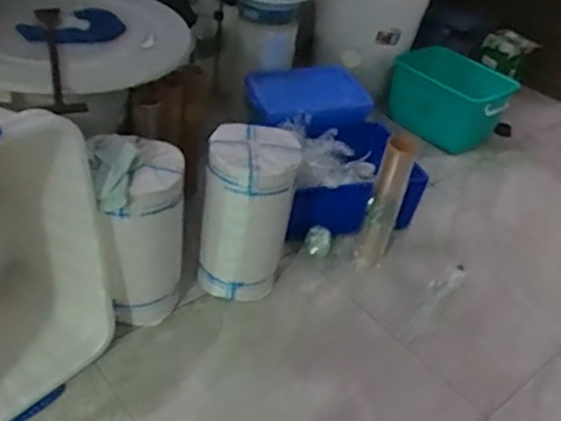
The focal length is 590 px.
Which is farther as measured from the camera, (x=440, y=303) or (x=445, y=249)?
(x=445, y=249)

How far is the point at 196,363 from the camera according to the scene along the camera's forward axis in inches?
64.89

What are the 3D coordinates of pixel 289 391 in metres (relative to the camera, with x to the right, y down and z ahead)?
(0.025, 0.481, 1.579)

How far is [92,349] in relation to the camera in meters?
1.61

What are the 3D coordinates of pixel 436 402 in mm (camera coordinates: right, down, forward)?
(428, 530, 1665)

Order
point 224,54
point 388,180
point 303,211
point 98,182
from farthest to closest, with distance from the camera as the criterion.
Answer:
point 224,54 > point 303,211 > point 388,180 > point 98,182

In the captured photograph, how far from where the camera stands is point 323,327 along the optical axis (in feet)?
6.13

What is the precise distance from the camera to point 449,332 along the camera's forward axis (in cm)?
183.5

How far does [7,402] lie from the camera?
1.41 metres

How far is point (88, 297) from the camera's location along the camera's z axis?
1.65 m

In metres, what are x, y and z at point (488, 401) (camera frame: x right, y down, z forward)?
(0.580, 0.534, 1.695)

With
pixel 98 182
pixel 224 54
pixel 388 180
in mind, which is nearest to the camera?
pixel 98 182

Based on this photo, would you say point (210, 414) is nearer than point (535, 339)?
Yes

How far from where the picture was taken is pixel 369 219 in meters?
1.97

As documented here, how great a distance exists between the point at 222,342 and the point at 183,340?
0.11 metres

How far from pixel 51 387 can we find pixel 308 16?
6.592 feet

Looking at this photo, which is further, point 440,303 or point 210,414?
point 440,303

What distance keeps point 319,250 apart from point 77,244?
83.1 cm

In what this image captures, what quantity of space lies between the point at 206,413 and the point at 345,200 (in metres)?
0.90

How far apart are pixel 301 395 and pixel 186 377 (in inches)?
12.52

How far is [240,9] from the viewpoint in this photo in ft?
8.56

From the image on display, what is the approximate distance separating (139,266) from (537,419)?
3.864 feet

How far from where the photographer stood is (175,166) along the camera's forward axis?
1.56 metres
